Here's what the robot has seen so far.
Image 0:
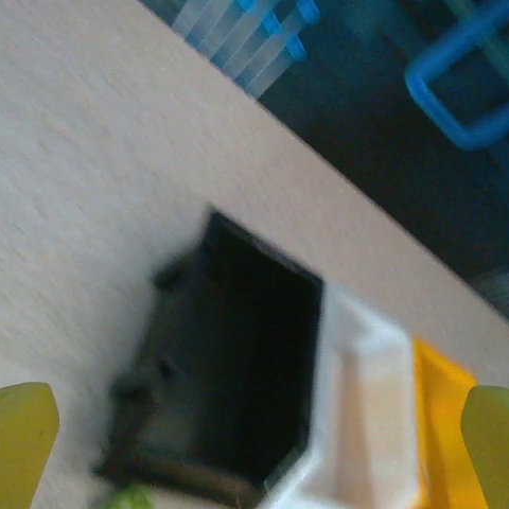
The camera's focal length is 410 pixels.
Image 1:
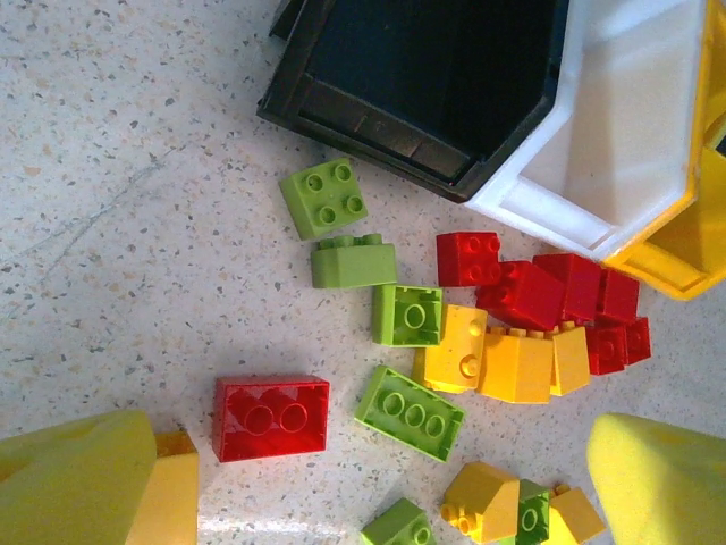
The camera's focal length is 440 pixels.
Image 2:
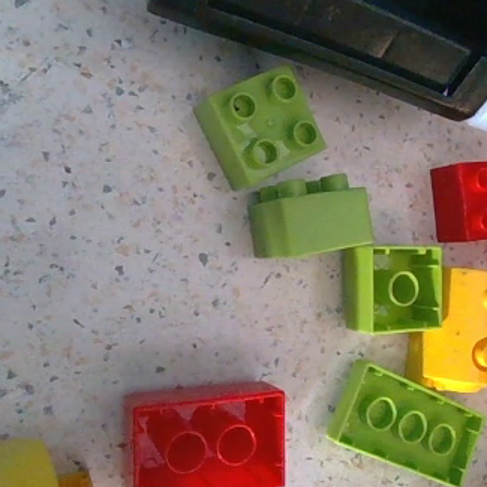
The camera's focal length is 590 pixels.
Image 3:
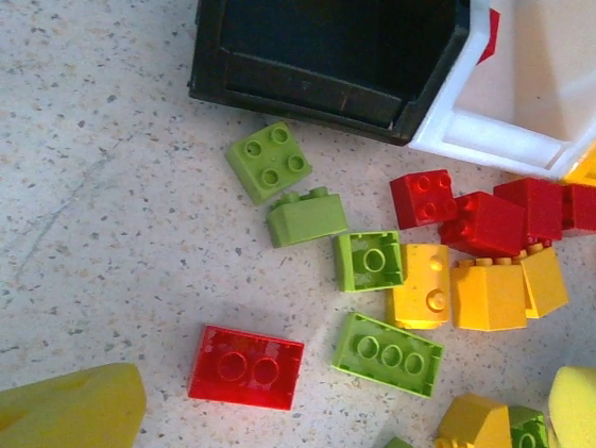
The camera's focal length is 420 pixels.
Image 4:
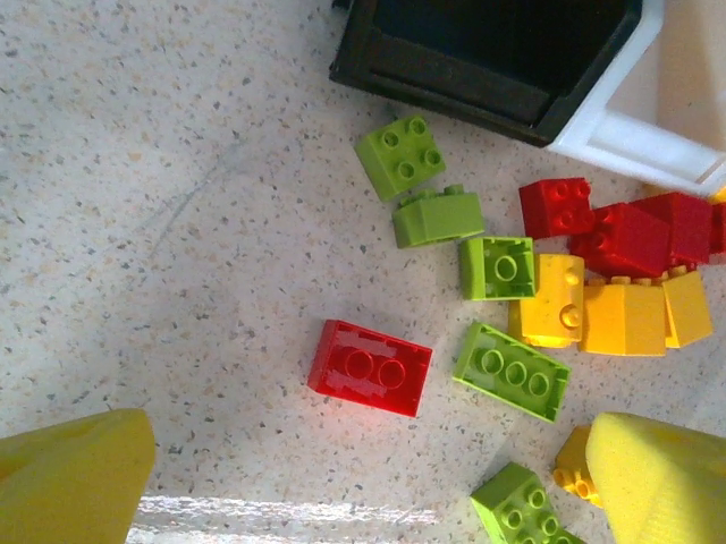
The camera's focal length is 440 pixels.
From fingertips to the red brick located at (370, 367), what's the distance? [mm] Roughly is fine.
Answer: Approx. 101 mm
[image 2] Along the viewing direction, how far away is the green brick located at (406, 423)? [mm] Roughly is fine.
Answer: Approx. 231 mm
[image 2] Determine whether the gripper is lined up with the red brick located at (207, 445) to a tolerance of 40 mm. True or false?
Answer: False
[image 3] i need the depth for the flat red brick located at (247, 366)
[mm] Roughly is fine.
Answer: Approx. 193 mm
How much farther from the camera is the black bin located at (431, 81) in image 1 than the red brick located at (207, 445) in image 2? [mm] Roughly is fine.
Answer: 82 mm
